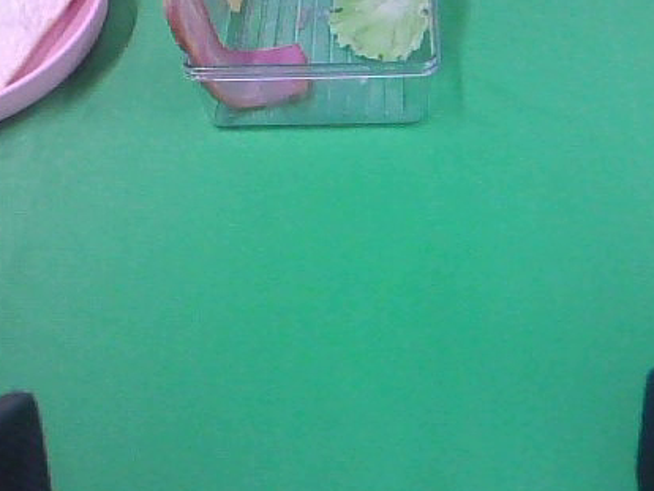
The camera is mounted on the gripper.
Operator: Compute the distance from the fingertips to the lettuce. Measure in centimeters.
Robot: 39.7
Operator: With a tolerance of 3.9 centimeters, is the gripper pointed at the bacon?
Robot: No
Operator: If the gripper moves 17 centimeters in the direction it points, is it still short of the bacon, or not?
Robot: Yes
